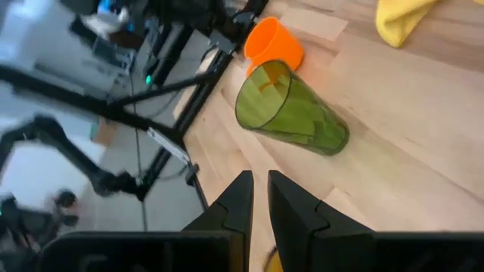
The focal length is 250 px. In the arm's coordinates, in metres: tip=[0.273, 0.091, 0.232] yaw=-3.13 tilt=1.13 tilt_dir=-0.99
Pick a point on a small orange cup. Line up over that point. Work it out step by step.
Small orange cup: pixel (273, 44)
Spot straight below the gripper: (432, 233)
Error right in the image ~ -0.116 m
Error up in the image ~ 0.315 m
Image right, in the arm's axes = (cos(yaw), sin(yaw)) = (cos(-3.13), sin(-3.13)) = (-1.000, -0.012)
Image up, in the arm's axes = (-sin(yaw), cos(yaw)) = (0.012, -1.000)
Move = error right * image right + error up * image up = -0.116 * (-1.000, -0.012) + 0.315 * (0.012, -1.000) = (0.120, -0.314) m
New position = tip + move = (0.273, 0.091) + (0.120, -0.314) = (0.393, -0.223) m
Distance to move = sqrt(0.120**2 + (-0.314)**2) = 0.336 m
Lined up to begin with (within 0.02 m)? 0.336 >= 0.02, so no
